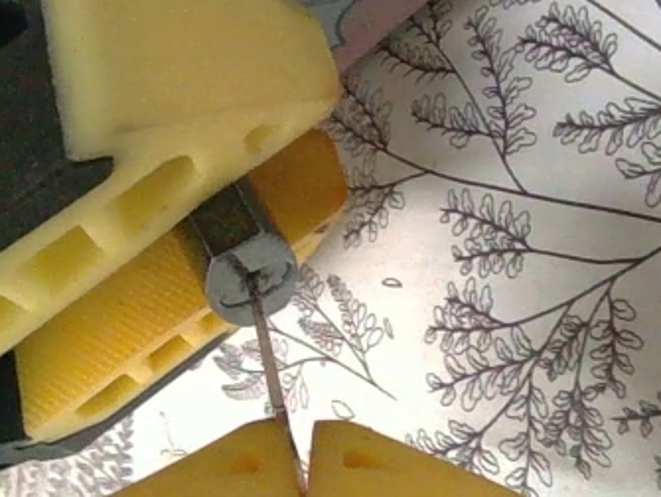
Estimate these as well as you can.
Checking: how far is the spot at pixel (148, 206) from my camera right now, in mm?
86 millimetres

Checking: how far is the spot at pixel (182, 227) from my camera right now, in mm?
102 millimetres

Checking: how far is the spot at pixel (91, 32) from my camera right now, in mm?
74 millimetres

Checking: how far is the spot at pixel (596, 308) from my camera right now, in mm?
109 millimetres

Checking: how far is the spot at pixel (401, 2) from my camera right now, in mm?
126 millimetres

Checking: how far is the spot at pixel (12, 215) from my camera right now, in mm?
69 millimetres

